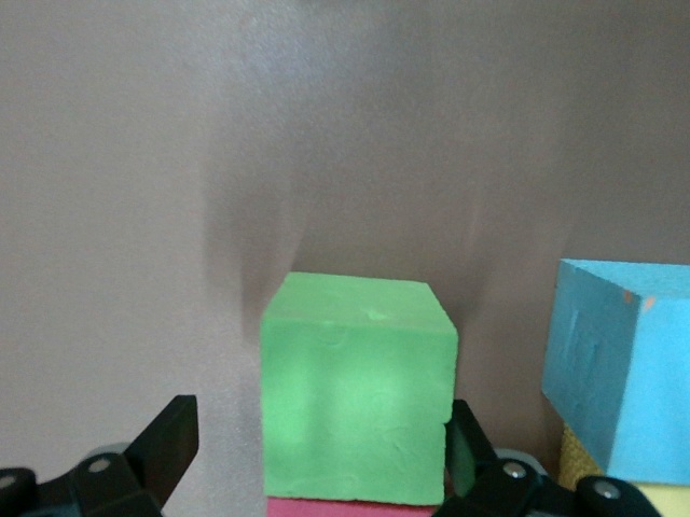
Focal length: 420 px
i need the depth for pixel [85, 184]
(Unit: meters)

0.172m

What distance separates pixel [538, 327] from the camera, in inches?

7.2in

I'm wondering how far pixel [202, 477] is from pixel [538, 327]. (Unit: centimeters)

17.2cm

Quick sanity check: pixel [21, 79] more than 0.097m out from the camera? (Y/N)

Y

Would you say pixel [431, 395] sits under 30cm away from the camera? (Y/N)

Y

